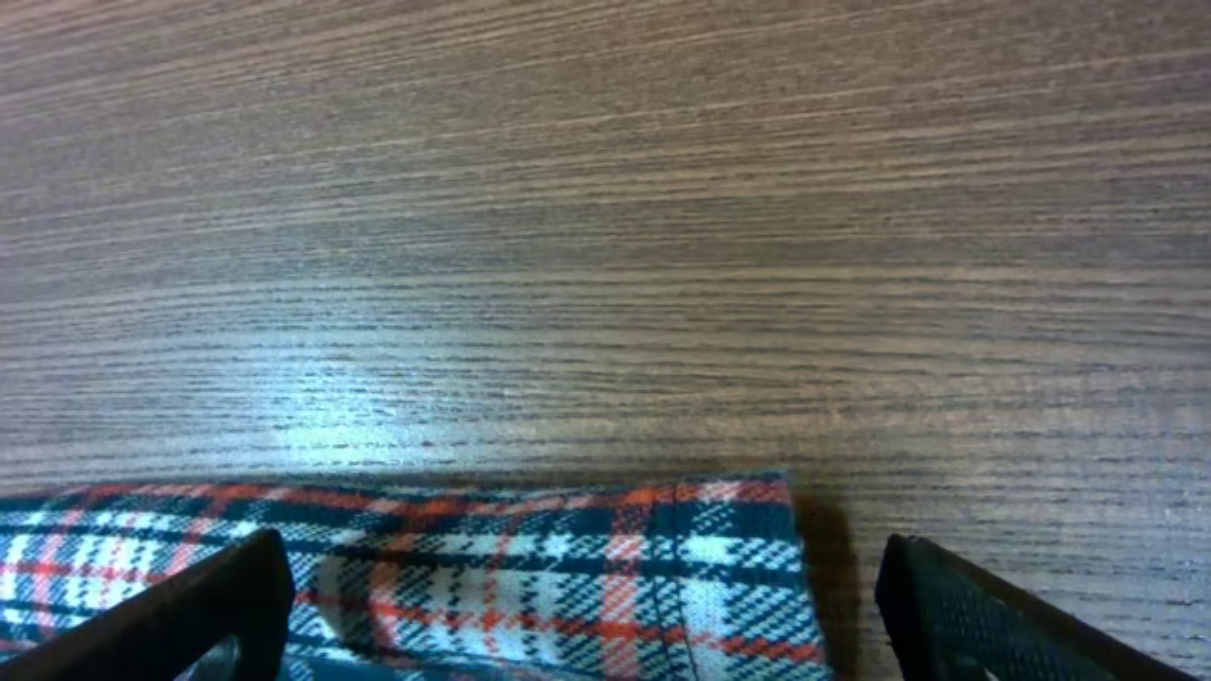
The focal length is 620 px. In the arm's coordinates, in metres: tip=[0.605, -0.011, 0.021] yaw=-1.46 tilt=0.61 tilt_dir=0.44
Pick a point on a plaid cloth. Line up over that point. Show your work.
Plaid cloth: at (602, 583)
Where the gripper would land: (598, 563)
Error right in the image ≈ 0.002 m
Error up in the image ≈ -0.001 m
Image right, in the arm's axes = (cos(yaw), sin(yaw)) = (cos(-1.46), sin(-1.46)) = (0.111, -0.994)
Image up, in the arm's axes = (-sin(yaw), cos(yaw)) = (0.994, 0.111)
Move = error right * image right + error up * image up = 0.002 * (0.111, -0.994) + (-0.001) * (0.994, 0.111) = (-0.001, -0.002) m
Target = tip + move = (0.605, -0.011) + (-0.001, -0.002) = (0.604, -0.013) m
Distance to move = sqrt((-0.001)^2 + (-0.002)^2) = 0.002 m
Lined up to begin with (within 0.02 m)? 0.002 < 0.02, so yes
